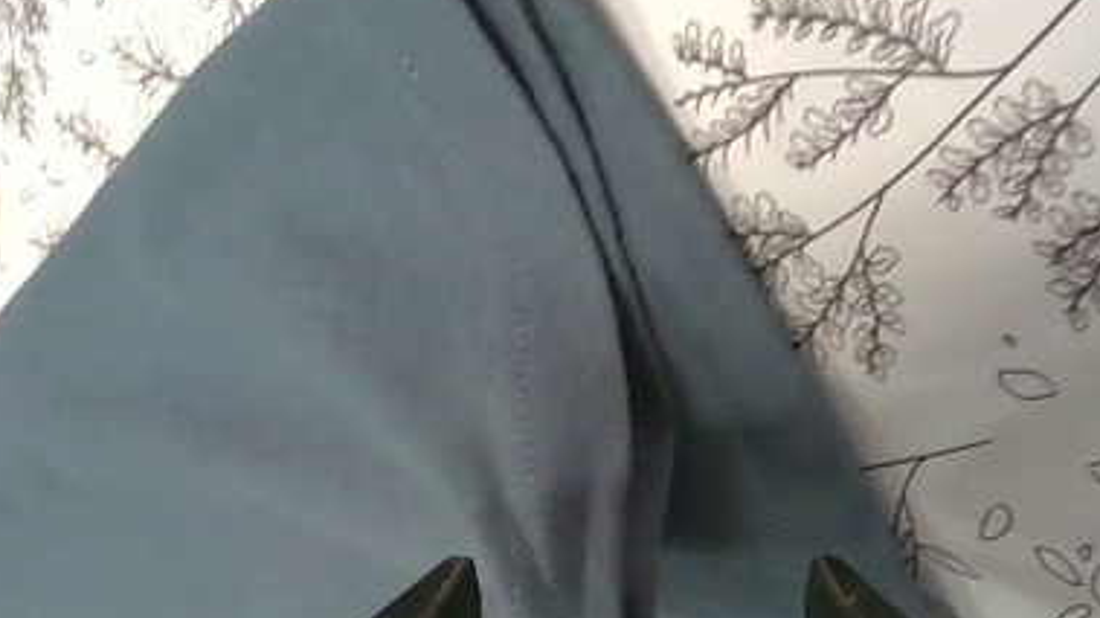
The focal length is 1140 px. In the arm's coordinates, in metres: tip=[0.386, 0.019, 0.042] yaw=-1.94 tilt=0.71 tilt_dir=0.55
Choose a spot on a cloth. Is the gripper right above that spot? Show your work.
Cloth: pixel (407, 297)
Where the gripper would land: (748, 494)
Gap right in the picture ≈ -0.058 m
Gap up in the picture ≈ 0.022 m
Picture right, in the arm's axes = (cos(yaw), sin(yaw)) = (cos(-1.94), sin(-1.94)) = (-0.361, -0.933)
Picture up, in the arm's axes = (-sin(yaw), cos(yaw)) = (0.933, -0.361)
Move = gap right × picture right + gap up × picture up = -0.058 × (-0.361, -0.933) + 0.022 × (0.933, -0.361) = (0.041, 0.046) m
Target = tip + move = (0.386, 0.019) + (0.041, 0.046) = (0.427, 0.065) m
Distance to move = √(0.041² + 0.046²) = 0.062 m
Lined up (within 0.02 m)? 0.062 ≥ 0.02, so no
